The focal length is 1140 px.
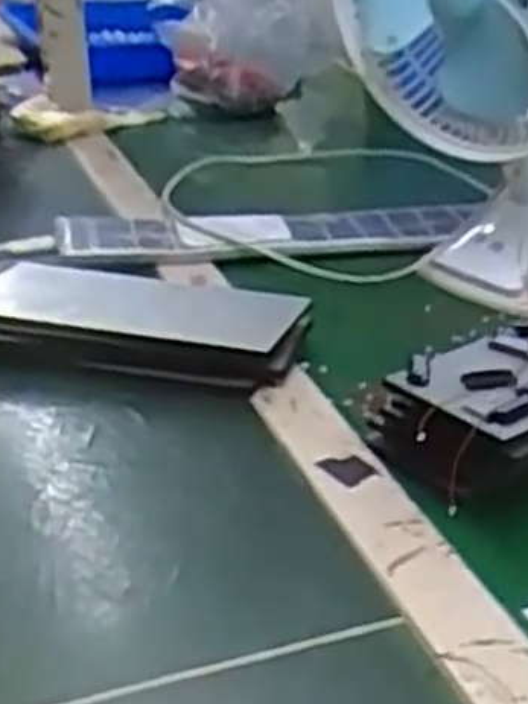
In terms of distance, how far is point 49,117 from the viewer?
3.695ft

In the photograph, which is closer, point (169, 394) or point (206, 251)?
point (169, 394)

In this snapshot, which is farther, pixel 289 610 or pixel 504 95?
pixel 504 95

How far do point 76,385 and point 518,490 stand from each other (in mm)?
258

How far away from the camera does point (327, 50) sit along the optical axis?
4.416 ft

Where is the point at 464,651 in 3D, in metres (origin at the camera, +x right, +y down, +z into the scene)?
(0.081, 0.122, 0.449)

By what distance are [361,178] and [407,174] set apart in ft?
0.228

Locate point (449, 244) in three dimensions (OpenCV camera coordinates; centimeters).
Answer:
(13.9, -8.0, 84.9)

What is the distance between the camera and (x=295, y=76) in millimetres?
1252

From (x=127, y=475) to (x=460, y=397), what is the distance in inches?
6.83

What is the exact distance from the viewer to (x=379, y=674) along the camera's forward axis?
438 millimetres

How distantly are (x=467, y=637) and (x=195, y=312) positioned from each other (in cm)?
29.9

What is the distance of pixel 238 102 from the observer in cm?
118.8

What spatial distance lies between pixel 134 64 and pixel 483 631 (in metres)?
1.049

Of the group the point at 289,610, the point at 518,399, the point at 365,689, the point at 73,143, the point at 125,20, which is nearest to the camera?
the point at 365,689

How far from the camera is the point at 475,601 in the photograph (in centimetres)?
48.1

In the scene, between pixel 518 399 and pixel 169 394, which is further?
pixel 169 394

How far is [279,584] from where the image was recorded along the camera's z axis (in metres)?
0.496

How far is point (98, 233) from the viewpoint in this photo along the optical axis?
85.4 centimetres

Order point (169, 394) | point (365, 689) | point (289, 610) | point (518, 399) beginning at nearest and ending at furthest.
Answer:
point (365, 689) < point (289, 610) < point (518, 399) < point (169, 394)

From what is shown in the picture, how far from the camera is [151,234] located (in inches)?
33.30

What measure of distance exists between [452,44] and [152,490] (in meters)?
0.369

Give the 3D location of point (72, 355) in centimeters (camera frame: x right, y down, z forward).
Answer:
(-11.0, 0.3, 68.3)
